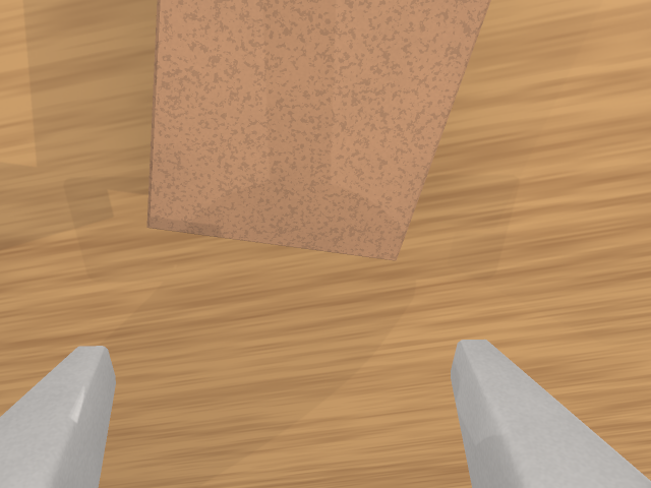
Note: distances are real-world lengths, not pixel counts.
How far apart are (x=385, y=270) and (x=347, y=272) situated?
0.013m

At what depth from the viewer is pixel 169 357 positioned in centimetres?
23.5

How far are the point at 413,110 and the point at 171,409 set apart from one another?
0.167 meters

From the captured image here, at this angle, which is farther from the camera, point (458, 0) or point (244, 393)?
point (244, 393)

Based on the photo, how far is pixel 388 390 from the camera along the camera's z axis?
0.831ft

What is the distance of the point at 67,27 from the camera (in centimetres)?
15.8

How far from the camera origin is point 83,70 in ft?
0.541

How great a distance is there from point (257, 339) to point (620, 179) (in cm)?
13.1

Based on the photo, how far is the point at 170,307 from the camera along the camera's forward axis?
22.0cm

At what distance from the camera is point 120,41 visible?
161 mm

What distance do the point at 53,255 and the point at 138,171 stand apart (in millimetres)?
46

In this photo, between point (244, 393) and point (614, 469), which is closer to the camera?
point (614, 469)

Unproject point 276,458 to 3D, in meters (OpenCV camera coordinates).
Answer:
(-0.022, 0.094, 0.279)

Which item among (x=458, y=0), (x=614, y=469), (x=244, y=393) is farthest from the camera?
(x=244, y=393)

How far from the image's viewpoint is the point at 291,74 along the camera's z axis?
0.141 m

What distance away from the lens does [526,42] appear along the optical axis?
0.548 ft

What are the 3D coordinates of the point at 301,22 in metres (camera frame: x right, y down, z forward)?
(-0.005, -0.047, 0.134)
